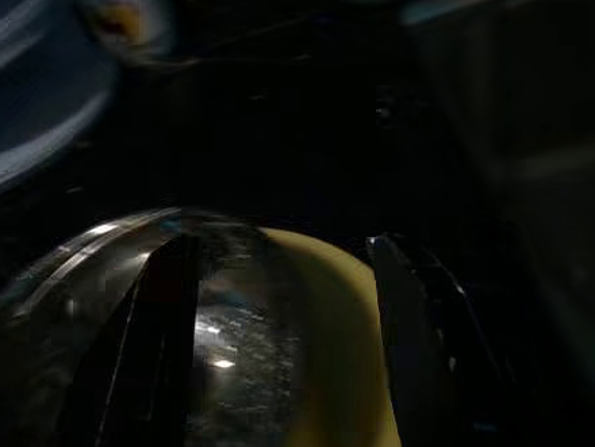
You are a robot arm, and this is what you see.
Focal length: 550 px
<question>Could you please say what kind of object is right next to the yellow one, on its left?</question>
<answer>A shiny, silvery object is right next to the yellow one, on its left.</answer>
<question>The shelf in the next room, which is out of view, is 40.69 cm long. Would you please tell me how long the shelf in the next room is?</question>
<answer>The shelf in the next room is 40.69 cm long.</answer>
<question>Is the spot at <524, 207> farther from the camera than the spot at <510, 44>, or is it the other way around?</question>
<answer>The spot at <524, 207></answer>
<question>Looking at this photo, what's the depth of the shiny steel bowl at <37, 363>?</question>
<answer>Around 22.1 cm</answer>
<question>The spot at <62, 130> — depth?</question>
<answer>Around 45.2 cm</answer>
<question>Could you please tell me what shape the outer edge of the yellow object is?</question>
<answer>The outer edge of the yellow object is curved, like part of a circle.</answer>
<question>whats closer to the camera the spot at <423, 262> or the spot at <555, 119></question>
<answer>The spot at <423, 262></answer>
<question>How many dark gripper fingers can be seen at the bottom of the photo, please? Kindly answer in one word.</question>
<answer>Two</answer>
